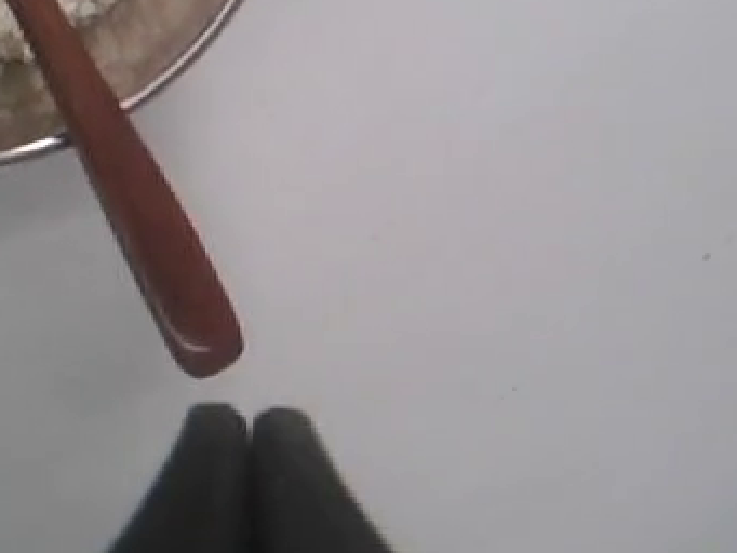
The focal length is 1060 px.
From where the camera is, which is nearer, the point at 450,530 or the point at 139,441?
the point at 139,441

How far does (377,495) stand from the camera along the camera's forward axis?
39.2cm

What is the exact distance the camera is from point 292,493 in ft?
0.316

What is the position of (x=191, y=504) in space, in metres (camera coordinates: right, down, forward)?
(-0.016, 0.020, 0.093)

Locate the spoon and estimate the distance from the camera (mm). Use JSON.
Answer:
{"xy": [83, 102], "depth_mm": 188}

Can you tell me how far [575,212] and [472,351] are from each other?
63 millimetres

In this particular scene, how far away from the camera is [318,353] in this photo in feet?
1.153

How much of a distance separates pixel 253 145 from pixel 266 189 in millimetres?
15

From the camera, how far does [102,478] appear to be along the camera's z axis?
31.9cm

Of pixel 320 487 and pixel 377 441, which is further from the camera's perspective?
pixel 377 441

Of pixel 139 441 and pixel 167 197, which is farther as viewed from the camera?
pixel 139 441

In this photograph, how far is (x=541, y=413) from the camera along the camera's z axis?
0.429m

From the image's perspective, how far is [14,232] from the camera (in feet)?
0.897

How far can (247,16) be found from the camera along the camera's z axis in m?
0.292

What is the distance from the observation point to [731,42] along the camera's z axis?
414 mm

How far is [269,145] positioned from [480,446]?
16.2cm

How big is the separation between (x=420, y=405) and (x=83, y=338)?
0.452 feet

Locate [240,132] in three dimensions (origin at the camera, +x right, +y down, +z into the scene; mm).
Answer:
(-37, -42, 304)
